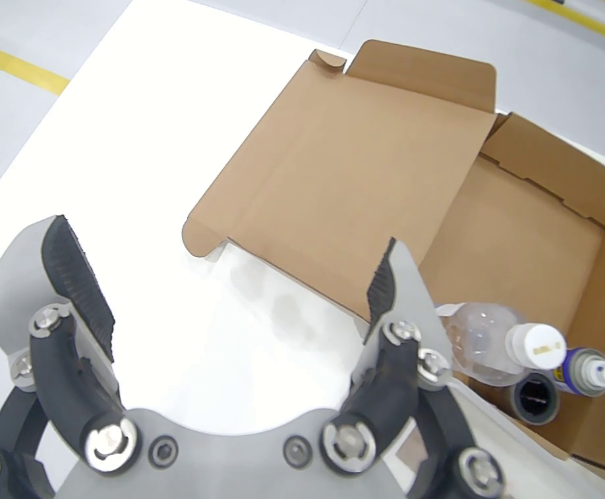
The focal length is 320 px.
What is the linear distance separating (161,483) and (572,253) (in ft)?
1.801

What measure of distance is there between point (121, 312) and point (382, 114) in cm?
43.5

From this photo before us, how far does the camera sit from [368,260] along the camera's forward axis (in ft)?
1.217

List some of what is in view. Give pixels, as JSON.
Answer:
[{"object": "clear bottle", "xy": [478, 333]}]

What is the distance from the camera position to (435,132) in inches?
16.38

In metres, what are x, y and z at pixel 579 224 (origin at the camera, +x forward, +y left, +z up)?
(0.465, -0.365, 0.034)

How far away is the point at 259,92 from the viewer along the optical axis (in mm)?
463

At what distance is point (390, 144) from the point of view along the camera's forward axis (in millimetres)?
418

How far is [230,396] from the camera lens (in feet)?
1.236

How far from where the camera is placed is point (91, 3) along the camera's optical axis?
136.7 cm

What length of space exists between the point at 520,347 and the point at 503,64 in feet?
5.850

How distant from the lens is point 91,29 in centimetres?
133.0

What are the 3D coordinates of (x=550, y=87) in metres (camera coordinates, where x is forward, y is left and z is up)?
(1.534, -1.130, 0.736)

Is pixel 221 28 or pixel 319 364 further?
pixel 221 28

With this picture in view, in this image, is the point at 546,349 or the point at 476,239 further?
the point at 476,239

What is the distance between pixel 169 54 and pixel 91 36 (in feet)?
4.600

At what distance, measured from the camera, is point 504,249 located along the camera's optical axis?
1.469 ft

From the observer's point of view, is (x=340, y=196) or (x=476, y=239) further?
(x=476, y=239)
